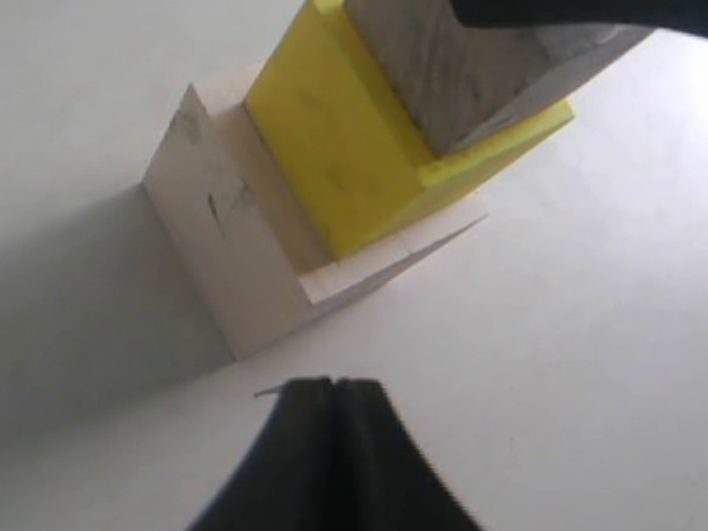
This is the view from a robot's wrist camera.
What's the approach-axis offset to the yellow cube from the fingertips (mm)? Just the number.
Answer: 124
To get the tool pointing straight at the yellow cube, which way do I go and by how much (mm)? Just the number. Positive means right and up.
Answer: [5, 3]
